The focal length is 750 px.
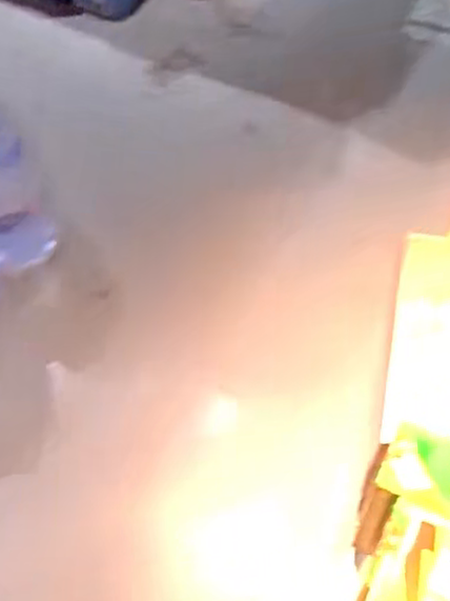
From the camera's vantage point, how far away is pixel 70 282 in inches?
74.90

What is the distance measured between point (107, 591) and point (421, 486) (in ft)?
3.29

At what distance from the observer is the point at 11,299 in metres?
1.82

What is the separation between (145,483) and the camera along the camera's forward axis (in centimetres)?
181.9

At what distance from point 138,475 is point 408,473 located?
100.9 cm

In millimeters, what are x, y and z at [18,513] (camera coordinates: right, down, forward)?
(-469, 485, 1708)

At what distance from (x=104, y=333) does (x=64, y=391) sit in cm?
17.7

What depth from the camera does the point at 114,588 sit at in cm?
167.4

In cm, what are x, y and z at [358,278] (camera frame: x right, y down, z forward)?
(38.7, -6.2, 216.9)

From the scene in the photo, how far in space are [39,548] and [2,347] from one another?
1.549 ft

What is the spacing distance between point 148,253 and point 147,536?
2.420ft

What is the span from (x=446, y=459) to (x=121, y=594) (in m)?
1.01

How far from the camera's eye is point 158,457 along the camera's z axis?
6.077 feet

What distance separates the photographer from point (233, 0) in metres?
2.42

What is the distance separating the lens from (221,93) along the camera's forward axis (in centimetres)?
227.3

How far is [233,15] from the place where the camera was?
95.79 inches

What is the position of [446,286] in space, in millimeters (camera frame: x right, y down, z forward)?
(380, -23, 1269)

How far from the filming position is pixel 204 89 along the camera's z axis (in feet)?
7.41
